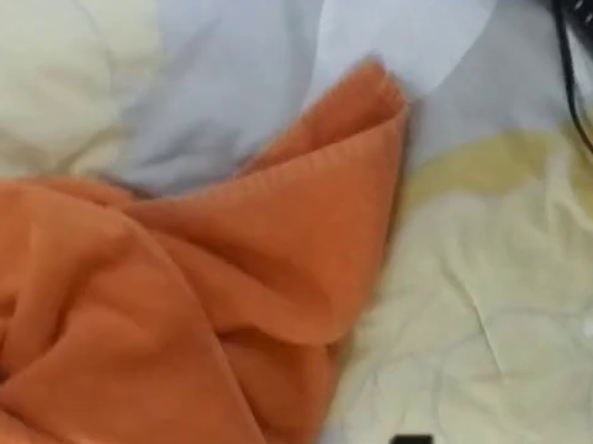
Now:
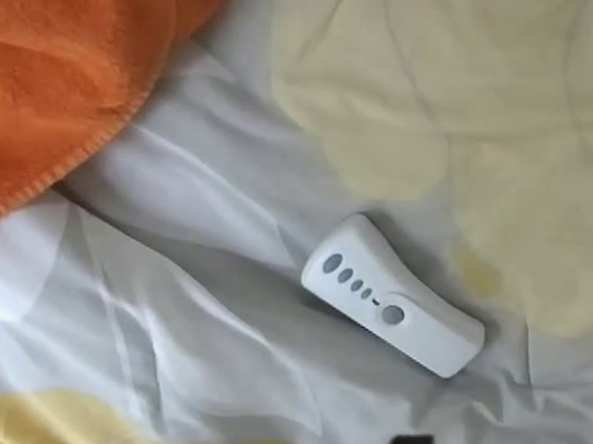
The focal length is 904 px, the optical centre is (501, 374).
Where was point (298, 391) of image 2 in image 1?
out of view
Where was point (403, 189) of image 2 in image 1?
out of view
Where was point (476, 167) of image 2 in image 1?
out of view
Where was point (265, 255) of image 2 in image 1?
out of view
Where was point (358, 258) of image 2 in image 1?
out of view
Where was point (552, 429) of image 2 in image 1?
out of view
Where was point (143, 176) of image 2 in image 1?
out of view
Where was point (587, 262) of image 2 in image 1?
out of view
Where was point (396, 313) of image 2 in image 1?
out of view
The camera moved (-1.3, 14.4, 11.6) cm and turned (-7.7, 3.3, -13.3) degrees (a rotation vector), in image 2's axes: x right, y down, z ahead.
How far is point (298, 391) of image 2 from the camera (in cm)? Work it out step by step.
In image 1: out of view, so can't triangulate
Estimated depth: about 63.9 cm
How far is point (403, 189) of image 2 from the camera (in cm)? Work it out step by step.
In image 1: out of view, so can't triangulate
Estimated depth: about 58.6 cm
